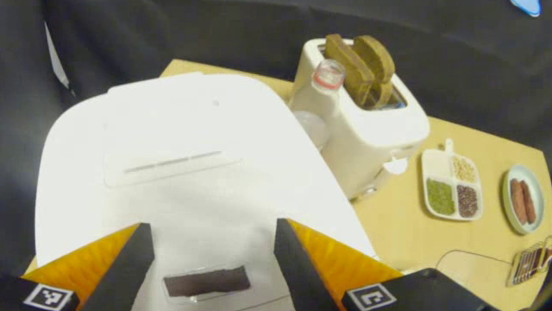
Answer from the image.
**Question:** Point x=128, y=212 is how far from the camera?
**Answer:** About 6.6 in from the camera.

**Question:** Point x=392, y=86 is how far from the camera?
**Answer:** About 13.3 in from the camera.

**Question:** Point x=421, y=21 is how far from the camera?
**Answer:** About 13.8 in from the camera.

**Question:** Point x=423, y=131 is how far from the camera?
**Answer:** About 11.7 in from the camera.

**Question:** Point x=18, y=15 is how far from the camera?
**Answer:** About 11.0 in from the camera.

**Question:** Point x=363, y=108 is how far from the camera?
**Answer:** About 12.9 in from the camera.

